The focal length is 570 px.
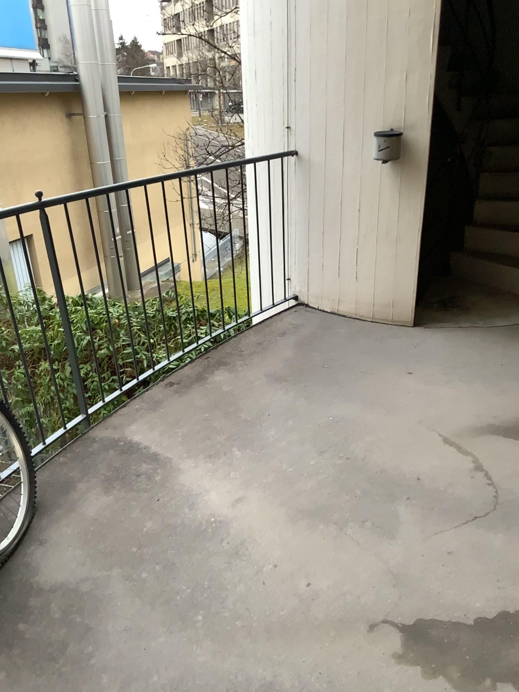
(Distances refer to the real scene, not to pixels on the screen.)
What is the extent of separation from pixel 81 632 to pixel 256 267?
3000 mm

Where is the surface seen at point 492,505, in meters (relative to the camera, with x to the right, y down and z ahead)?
(0.83, 0.59, 2.04)

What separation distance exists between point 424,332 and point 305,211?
1094 mm

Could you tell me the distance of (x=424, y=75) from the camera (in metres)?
3.12

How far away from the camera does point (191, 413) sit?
2.69 m

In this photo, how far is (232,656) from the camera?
1520 millimetres

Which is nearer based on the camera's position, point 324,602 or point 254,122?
point 324,602

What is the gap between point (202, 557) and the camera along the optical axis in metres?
1.85

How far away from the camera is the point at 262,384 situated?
2.95m

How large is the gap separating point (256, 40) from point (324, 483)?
9.69 ft

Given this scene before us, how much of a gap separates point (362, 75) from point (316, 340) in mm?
1524

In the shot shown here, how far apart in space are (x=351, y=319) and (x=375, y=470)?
164cm

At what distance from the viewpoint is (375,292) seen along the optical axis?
3635 mm

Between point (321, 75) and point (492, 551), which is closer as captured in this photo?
point (492, 551)

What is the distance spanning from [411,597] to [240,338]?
6.81 feet

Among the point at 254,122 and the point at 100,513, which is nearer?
the point at 100,513

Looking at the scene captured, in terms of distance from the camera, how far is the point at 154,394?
2848 millimetres

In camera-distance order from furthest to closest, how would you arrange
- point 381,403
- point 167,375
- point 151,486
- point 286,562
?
point 167,375 > point 381,403 > point 151,486 > point 286,562

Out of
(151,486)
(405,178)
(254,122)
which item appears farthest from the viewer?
(254,122)

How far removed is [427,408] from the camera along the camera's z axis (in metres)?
2.69

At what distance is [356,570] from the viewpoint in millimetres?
1782

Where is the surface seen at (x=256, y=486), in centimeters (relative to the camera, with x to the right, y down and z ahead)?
(-1, 56, 218)

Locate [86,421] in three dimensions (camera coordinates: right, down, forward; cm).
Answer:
(-77, 37, 258)
